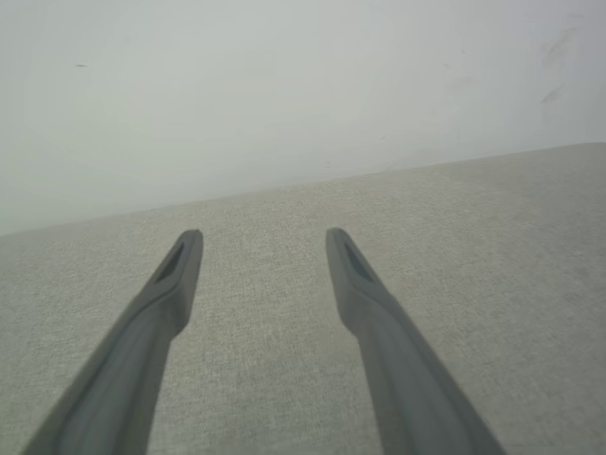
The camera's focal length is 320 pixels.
- the spot at pixel (360, 284) distance from viewpoint (centimeters): 8
- farther of the spot at pixel (358, 213) and the spot at pixel (400, 334): spot at pixel (358, 213)
- depth order the spot at pixel (128, 171) vs the spot at pixel (523, 331) - farther: spot at pixel (128, 171)
- the spot at pixel (544, 227) z-depth (centimeters): 29
- measured depth of the spot at pixel (432, 77) (centimeters): 58
- distance the spot at pixel (358, 213) to the spot at pixel (360, 284) (centimeters): 26
- dist the spot at pixel (432, 77) to the spot at pixel (523, 331) (centimeters): 51
